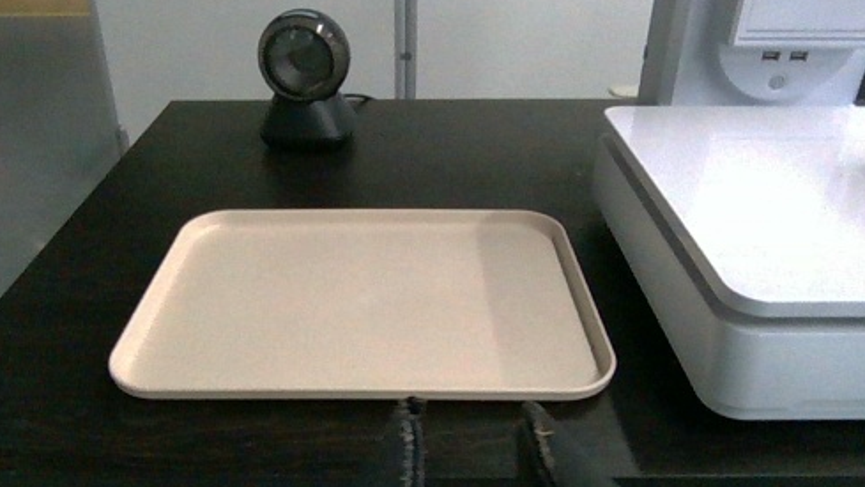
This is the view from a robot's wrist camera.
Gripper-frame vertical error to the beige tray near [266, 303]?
Down: 21.1 centimeters
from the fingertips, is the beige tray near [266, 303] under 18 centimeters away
No
